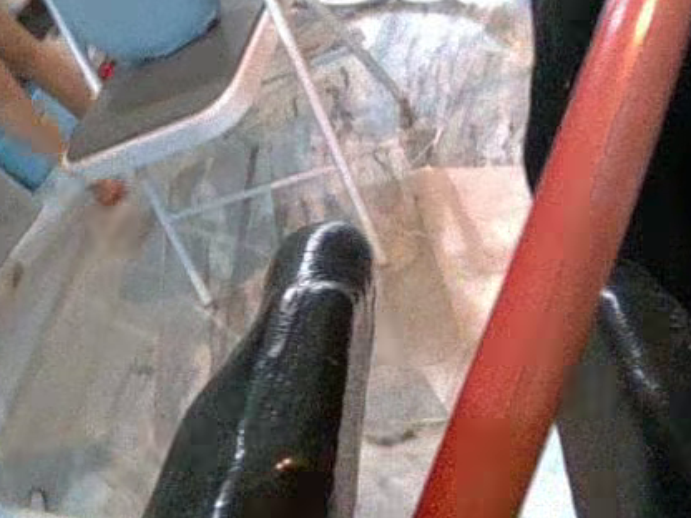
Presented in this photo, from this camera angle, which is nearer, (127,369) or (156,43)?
(156,43)

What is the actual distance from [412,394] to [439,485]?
0.933m

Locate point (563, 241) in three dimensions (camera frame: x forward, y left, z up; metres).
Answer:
(0.065, -0.022, 0.002)

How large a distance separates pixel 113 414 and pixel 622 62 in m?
1.327

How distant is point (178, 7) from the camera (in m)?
1.038

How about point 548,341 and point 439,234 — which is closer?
point 548,341

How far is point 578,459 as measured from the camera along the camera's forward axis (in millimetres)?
79

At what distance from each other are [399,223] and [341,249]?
3.494 feet

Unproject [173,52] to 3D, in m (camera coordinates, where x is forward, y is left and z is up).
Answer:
(1.081, 0.267, 0.325)

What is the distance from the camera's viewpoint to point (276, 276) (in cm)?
8.7

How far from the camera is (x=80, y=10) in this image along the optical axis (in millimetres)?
1087

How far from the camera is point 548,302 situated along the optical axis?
0.065 metres

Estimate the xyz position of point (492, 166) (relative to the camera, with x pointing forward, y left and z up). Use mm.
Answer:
(1105, -244, 153)

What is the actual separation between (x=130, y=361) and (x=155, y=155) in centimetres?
50.3

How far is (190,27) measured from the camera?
1056 millimetres

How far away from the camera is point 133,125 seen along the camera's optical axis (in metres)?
1.003

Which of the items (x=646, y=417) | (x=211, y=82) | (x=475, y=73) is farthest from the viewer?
(x=475, y=73)

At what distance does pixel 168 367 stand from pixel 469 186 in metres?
0.630

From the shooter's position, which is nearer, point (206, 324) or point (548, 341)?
point (548, 341)

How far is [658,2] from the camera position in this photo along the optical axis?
0.067 m

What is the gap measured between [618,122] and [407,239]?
1054 mm

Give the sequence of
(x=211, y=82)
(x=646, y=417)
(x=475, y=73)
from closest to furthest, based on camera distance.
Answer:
1. (x=646, y=417)
2. (x=211, y=82)
3. (x=475, y=73)

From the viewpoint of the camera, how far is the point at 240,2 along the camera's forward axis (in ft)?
3.475
